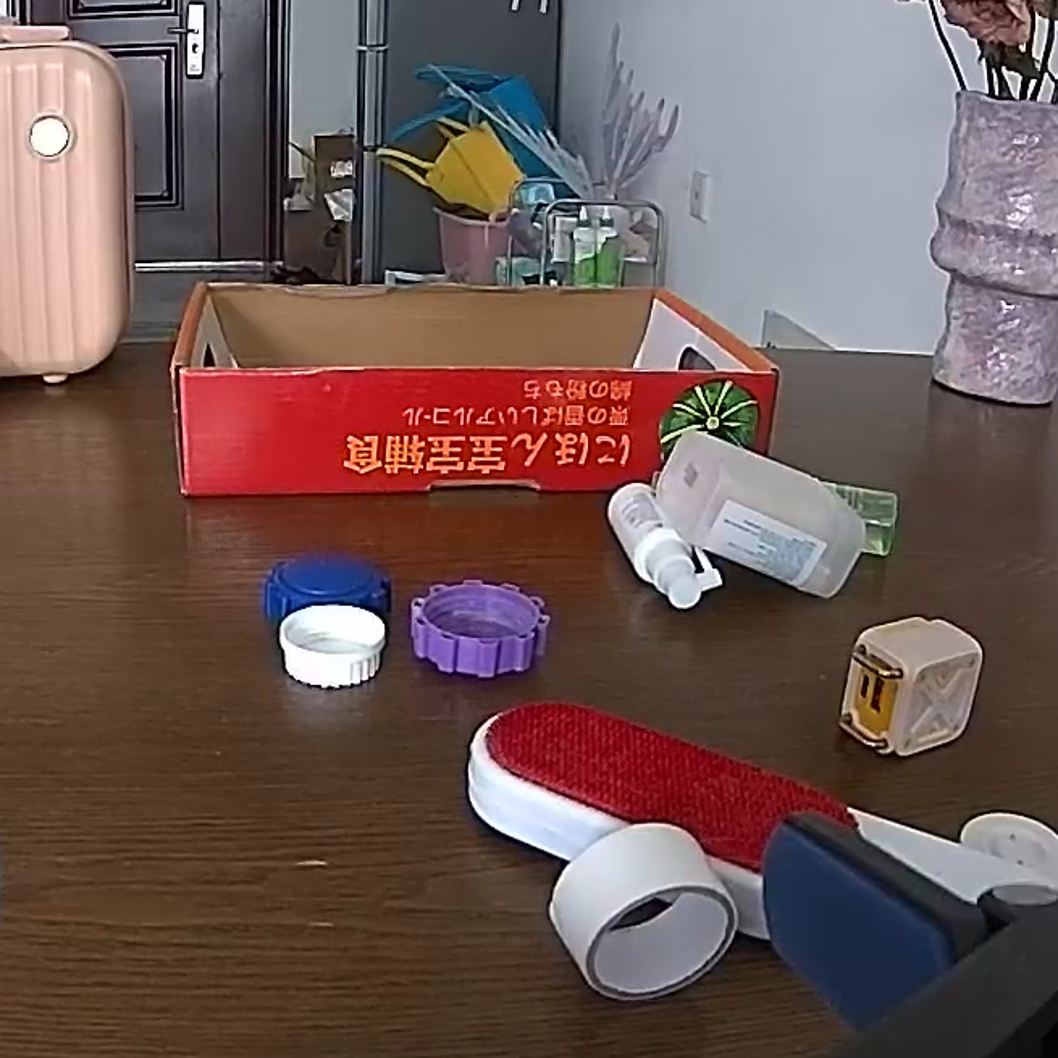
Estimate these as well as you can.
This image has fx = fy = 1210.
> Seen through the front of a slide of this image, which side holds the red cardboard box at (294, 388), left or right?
left
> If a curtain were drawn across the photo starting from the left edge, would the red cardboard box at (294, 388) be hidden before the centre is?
yes
